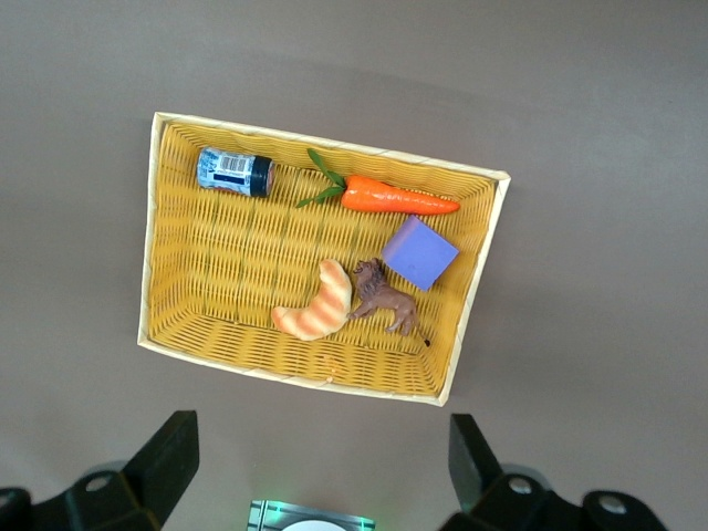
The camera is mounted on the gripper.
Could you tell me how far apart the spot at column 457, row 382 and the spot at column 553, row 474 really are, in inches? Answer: About 8.4 inches
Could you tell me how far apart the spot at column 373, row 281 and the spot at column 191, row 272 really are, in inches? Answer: About 9.4 inches
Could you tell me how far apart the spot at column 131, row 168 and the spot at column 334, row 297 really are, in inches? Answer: About 11.8 inches
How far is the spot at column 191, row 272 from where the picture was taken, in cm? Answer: About 55.9 centimeters
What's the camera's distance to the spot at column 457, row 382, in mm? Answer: About 593 millimeters
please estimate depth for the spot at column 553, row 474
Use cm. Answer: About 62.7 centimeters
